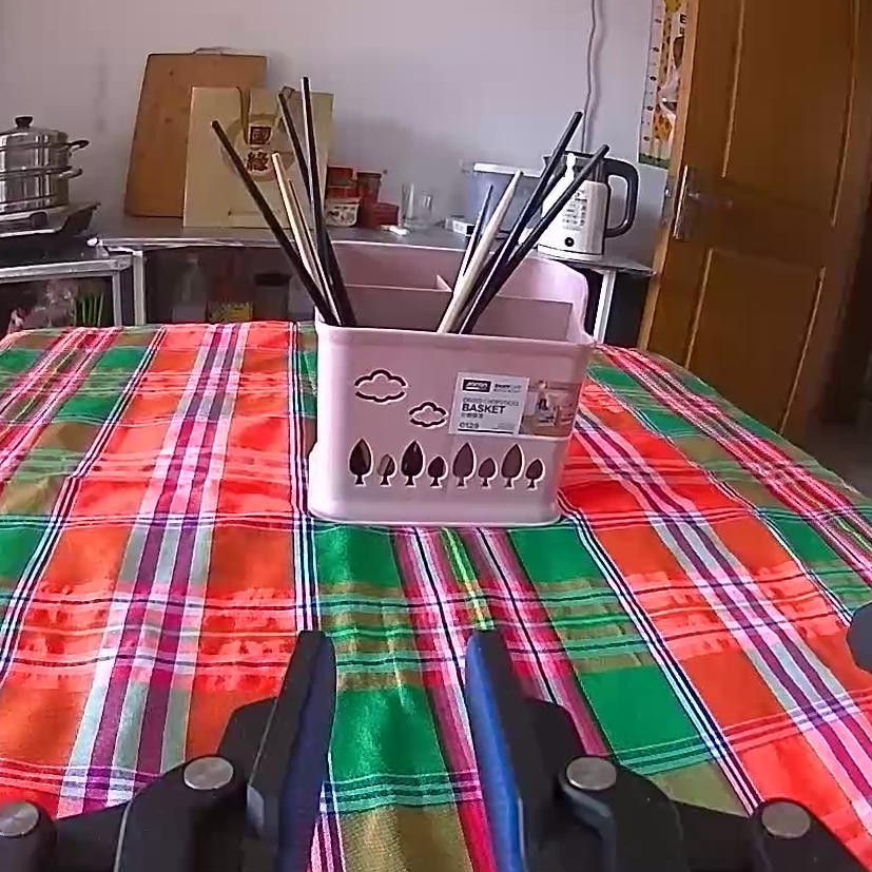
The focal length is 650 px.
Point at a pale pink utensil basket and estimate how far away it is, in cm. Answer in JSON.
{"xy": [457, 426], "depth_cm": 33.9}
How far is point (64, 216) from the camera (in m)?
1.113
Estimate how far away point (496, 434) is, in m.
0.345
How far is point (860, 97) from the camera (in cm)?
128.7
